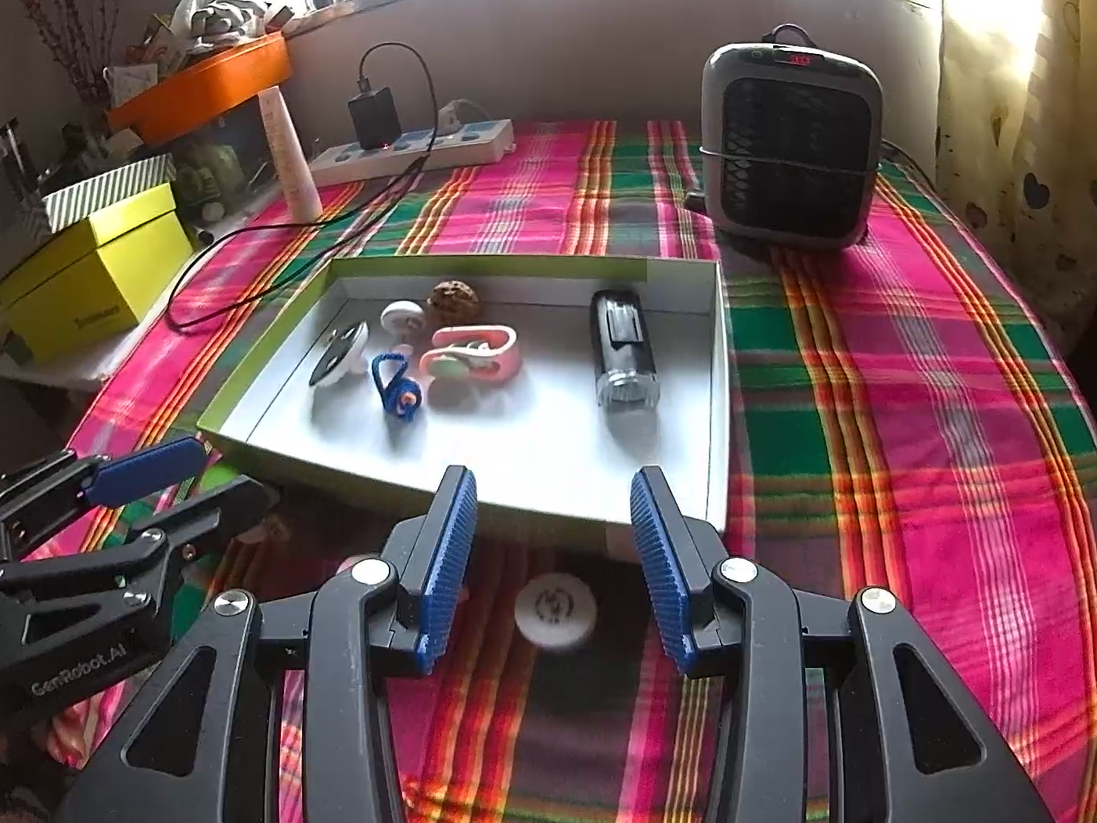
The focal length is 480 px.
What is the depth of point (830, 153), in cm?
23.4
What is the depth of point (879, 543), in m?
0.15
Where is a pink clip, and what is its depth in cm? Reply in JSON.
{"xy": [475, 353], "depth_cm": 23.0}
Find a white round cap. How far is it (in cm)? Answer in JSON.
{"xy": [555, 609], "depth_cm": 14.2}
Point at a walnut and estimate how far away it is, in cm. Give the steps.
Position in the image: (453, 301)
Opposite edges: (427, 306), (479, 301)
Span in the image = sqrt((479 - 427)**2 + (306 - 301)**2) = 52 px
True span ~ 2.9 cm
Depth = focal length * true span / span in the image = 480 * 2.9 / 52 = 26.8 cm
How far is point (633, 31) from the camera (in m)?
0.48
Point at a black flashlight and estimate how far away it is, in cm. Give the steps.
Position in the image: (624, 342)
Opposite edges: (597, 352), (650, 348)
Span in the image = sqrt((650 - 597)**2 + (352 - 348)**2) = 53 px
True span ~ 2.4 cm
Depth = focal length * true span / span in the image = 480 * 2.4 / 53 = 21.7 cm
